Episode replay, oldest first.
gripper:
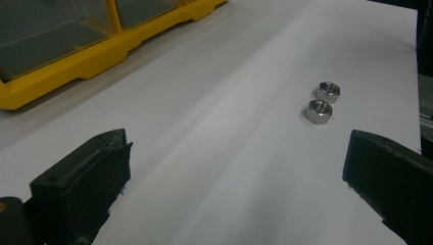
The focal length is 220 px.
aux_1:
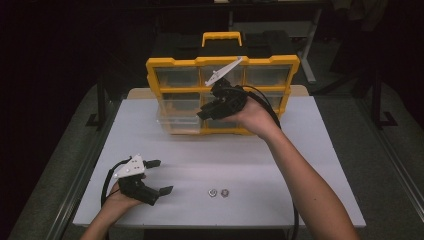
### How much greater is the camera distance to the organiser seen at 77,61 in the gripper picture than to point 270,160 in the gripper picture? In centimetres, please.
3.6 cm

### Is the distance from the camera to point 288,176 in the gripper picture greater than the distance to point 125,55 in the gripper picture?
no

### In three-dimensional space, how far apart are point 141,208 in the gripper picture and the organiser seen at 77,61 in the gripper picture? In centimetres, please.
16.2 cm

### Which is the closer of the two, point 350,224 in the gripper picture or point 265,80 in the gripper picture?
point 350,224 in the gripper picture

